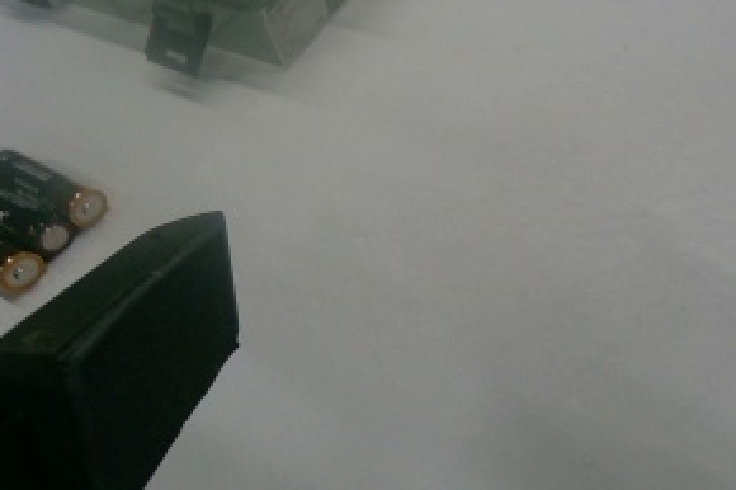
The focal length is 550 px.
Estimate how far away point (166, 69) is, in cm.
24.5
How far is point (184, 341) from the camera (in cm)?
7.5
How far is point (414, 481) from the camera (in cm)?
14.5
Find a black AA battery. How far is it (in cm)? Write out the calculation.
Position in the image: (8, 211)
Endpoints: (0, 235), (20, 194)
Apparent size = √((20 - 0)² + (235 - 194)²) = 46 px
Physical size ≈ 1.6 cm
Distance = focal length · physical size / apparent size = 550 · 1.6 / 46 = 19.1 cm
